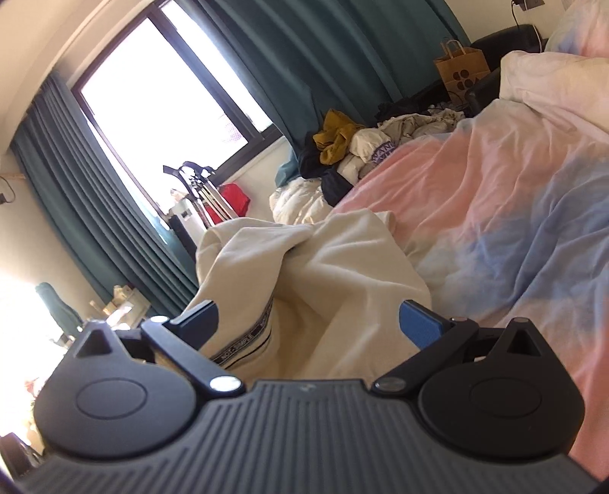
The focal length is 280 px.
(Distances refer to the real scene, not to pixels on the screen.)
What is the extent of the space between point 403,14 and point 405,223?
5.313 ft

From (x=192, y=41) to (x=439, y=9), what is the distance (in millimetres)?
1611

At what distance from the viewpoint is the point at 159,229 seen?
5.240 feet

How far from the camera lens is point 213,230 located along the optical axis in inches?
22.49

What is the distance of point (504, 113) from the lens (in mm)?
476

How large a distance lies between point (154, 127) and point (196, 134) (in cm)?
31.6

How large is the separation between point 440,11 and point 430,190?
1.699m

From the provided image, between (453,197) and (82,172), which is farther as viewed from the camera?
(82,172)

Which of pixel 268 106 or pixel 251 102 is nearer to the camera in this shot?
pixel 268 106

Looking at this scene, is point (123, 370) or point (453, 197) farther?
point (453, 197)

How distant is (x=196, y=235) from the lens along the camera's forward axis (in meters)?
1.039

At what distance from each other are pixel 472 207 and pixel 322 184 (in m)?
0.841

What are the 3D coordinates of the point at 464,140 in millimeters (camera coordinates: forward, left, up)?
(477, -304, 188)

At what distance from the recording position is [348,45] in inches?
52.68

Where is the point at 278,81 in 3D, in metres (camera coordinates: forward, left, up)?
(1.336, 0.169, 0.820)

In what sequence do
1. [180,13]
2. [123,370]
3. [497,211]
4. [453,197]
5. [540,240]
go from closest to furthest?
[123,370] < [540,240] < [497,211] < [453,197] < [180,13]

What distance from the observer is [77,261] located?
1.603 m

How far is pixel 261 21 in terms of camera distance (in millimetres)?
1237

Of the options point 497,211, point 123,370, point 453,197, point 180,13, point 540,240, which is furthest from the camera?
point 180,13

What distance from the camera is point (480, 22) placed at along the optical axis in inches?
43.52

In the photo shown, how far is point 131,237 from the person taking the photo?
1577mm

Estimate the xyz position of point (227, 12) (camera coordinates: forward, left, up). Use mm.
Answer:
(1181, 468, 1263)

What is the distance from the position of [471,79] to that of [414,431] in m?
1.648
